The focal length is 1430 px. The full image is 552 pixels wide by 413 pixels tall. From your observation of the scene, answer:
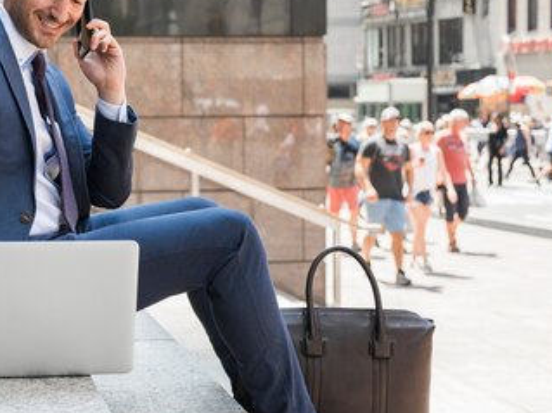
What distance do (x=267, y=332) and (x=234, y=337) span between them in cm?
9

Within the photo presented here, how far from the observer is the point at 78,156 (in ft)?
12.8

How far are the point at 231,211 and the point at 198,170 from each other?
4.73 meters

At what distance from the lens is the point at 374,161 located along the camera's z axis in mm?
16442

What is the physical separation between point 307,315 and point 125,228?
2.87ft

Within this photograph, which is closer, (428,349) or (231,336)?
(231,336)

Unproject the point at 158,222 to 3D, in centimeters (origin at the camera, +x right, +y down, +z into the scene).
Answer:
(-31, 4, 382)

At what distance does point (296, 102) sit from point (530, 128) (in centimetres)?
3245

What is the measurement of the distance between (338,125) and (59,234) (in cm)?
1529

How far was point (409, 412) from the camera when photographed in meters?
4.54

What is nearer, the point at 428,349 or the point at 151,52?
the point at 428,349

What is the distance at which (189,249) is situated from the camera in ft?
12.4

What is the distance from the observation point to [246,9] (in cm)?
1254

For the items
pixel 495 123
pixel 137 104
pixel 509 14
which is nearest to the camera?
pixel 137 104

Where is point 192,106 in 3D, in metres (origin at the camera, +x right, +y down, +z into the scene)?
(-0.72, -0.87, 12.44)

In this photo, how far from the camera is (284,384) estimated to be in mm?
3970

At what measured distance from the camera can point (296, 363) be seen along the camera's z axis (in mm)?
4011

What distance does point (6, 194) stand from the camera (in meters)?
3.66

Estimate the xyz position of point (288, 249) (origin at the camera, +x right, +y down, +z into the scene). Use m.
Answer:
(0.10, 0.37, 12.45)

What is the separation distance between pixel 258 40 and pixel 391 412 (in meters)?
8.32

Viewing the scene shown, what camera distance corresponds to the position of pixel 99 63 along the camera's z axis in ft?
12.7

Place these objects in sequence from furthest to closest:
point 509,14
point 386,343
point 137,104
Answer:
point 509,14
point 137,104
point 386,343

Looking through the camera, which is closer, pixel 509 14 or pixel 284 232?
pixel 284 232
